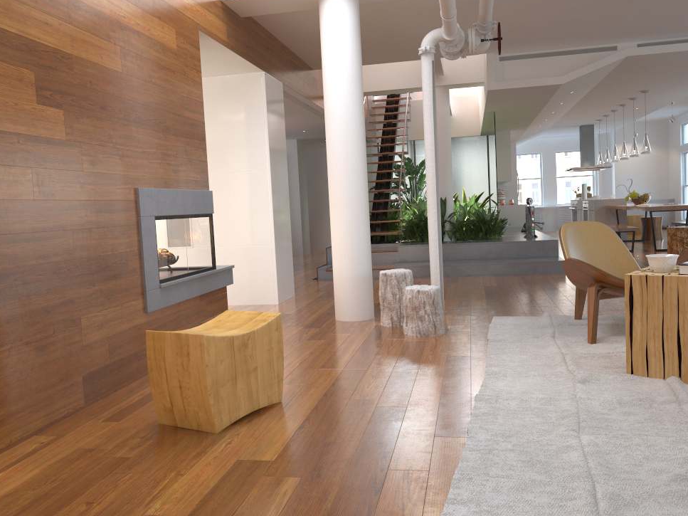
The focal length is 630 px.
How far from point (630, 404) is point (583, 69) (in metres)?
5.78

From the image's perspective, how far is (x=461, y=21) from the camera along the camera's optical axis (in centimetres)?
625

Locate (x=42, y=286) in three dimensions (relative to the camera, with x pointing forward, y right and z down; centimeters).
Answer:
(285, -135, 13)

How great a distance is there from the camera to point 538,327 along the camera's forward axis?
4458mm

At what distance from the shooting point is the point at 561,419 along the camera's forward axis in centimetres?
260

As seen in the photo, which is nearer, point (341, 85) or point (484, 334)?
point (484, 334)

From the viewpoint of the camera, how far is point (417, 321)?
4394 mm

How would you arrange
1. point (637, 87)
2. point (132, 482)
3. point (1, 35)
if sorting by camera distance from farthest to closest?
point (637, 87) → point (1, 35) → point (132, 482)

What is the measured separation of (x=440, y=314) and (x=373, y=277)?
3685 millimetres

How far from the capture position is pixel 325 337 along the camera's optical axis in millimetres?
4528

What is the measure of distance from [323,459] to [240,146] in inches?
173

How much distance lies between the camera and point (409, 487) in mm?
2063

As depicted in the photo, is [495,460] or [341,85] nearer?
[495,460]

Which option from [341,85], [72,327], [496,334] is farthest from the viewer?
[341,85]

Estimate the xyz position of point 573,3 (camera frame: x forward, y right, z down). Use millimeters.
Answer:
(5855, 2137, -2369)

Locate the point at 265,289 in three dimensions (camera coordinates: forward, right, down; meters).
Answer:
(6.30, -0.79, 0.31)

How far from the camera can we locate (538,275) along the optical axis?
24.6ft

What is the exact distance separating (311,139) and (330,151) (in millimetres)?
7892

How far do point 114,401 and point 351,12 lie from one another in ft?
11.2

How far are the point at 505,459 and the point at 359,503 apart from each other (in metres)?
0.59

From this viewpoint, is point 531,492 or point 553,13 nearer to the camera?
point 531,492

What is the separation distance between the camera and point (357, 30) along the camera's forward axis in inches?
197

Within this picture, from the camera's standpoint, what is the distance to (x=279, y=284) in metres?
6.33
